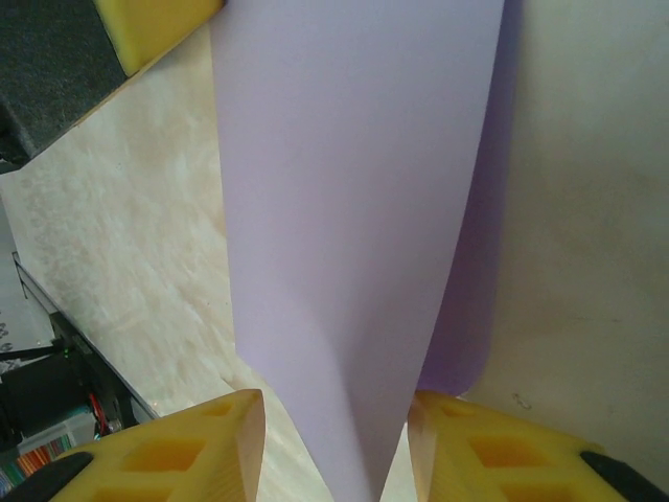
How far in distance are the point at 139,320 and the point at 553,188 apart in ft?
0.83

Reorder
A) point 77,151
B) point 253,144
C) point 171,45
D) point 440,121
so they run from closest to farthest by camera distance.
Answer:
point 440,121 < point 171,45 < point 253,144 < point 77,151

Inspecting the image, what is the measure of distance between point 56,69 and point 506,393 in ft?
0.43

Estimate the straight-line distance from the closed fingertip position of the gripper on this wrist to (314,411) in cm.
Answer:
5.3

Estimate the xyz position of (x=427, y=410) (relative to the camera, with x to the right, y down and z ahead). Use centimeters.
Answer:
(1.8, 3.0, 8.0)

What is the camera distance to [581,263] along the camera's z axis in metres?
0.07

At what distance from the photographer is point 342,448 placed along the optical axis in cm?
13.4

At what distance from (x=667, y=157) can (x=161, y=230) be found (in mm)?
192

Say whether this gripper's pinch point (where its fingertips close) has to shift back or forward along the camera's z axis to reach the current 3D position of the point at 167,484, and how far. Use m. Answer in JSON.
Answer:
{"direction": "back", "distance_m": 0.035}

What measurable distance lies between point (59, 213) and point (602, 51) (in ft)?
1.26

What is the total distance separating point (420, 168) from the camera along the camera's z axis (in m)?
0.09

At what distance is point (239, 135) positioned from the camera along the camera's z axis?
0.437ft

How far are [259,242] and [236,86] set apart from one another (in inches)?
1.97

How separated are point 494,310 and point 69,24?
0.12m

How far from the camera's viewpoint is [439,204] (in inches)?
3.53

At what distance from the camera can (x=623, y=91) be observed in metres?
0.06

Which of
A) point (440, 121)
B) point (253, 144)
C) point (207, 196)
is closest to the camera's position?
point (440, 121)

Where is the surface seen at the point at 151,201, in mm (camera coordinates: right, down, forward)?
(-89, -26, 198)

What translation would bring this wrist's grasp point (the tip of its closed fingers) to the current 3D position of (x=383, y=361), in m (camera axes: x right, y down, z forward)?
(0.013, -0.007, 0.018)

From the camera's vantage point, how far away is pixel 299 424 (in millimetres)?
153

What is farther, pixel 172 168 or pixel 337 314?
pixel 172 168

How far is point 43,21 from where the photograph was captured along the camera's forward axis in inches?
3.68

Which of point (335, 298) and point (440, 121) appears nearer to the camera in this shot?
point (440, 121)

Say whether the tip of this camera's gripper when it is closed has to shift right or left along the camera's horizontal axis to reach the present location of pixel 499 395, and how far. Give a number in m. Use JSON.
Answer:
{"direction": "right", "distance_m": 0.037}

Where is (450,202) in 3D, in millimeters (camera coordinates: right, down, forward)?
(25, -11, 88)

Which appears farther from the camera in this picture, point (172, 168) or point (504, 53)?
point (172, 168)

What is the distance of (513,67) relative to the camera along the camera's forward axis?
72 mm
